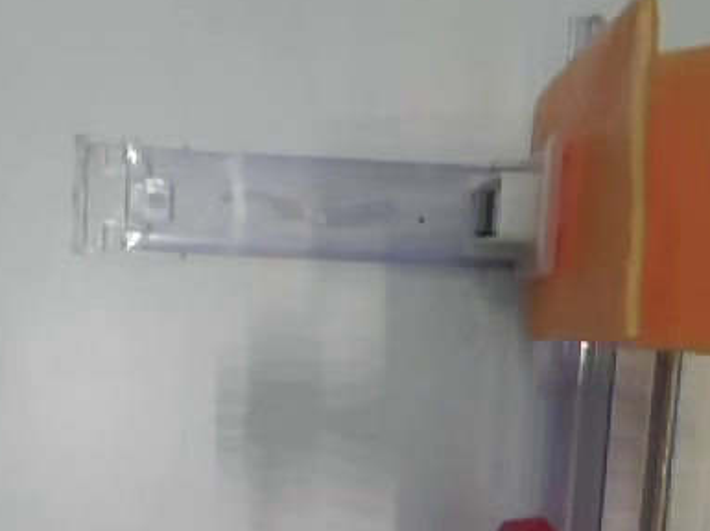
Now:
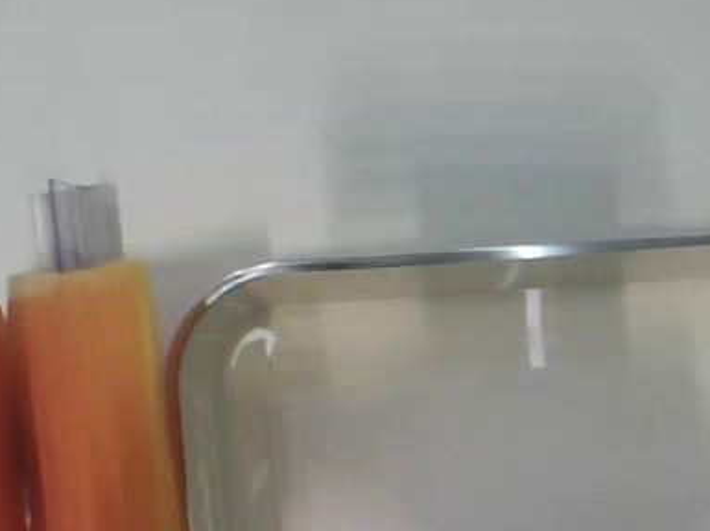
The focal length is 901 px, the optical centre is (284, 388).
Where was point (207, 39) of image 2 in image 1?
out of view
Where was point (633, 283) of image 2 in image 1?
out of view
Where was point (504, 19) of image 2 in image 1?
out of view
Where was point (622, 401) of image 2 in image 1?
out of view
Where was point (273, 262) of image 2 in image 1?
out of view
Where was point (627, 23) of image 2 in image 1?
out of view
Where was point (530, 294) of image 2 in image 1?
out of view
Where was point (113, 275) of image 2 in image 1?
out of view
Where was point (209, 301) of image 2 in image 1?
hidden
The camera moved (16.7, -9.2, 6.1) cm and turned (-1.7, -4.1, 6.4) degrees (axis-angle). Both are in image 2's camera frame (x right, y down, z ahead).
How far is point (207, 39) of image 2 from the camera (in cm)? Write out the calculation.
Same point in image 1: out of view, so can't triangulate
Estimated depth ≈ 22.9 cm
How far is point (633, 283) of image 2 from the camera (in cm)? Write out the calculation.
Same point in image 1: out of view, so can't triangulate
Estimated depth ≈ 23.4 cm
